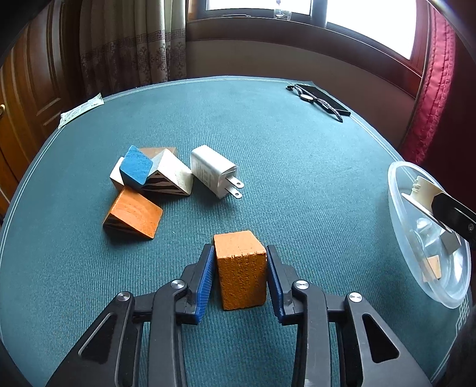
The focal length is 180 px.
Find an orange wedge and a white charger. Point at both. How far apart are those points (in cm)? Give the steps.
Orange wedge: pixel (134, 213), depth: about 12.8 cm
White charger: pixel (215, 171), depth: about 14.5 cm
Difference in the image plane: about 7.2 cm
Depth difference = 14.5 - 12.8 = 1.7 cm
Total distance = sqrt(difference in the image plane^2 + depth difference^2) = sqrt(7.2^2 + 1.7^2) = 7.4 cm
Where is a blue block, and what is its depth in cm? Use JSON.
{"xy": [136, 171], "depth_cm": 13.2}
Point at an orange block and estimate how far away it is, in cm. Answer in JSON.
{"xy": [240, 268], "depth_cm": 10.3}
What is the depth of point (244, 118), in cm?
26.5
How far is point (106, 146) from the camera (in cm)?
21.1
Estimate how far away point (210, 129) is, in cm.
23.8
